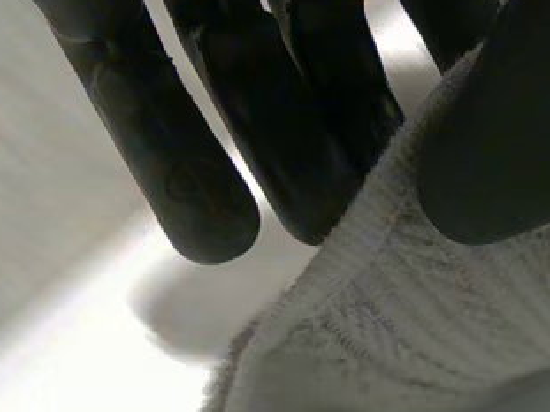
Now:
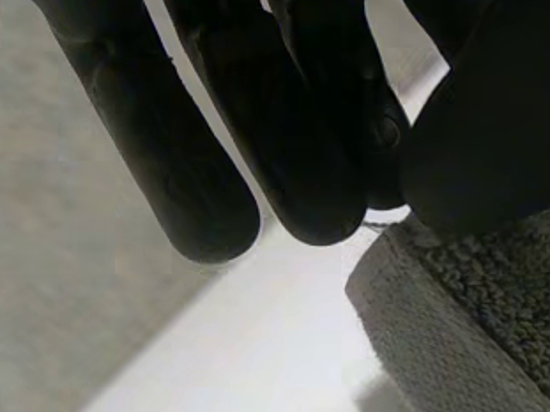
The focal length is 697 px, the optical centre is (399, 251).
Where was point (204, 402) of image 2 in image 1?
out of view
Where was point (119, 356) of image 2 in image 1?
out of view
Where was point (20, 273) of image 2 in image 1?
out of view
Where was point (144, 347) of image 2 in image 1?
out of view
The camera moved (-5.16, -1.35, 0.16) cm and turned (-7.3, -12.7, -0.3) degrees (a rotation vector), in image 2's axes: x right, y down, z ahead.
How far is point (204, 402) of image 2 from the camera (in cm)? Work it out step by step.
Same point in image 1: out of view, so can't triangulate
Estimated depth ~ 49.4 cm
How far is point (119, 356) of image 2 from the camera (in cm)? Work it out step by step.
Same point in image 1: out of view, so can't triangulate
Estimated depth ~ 61.1 cm
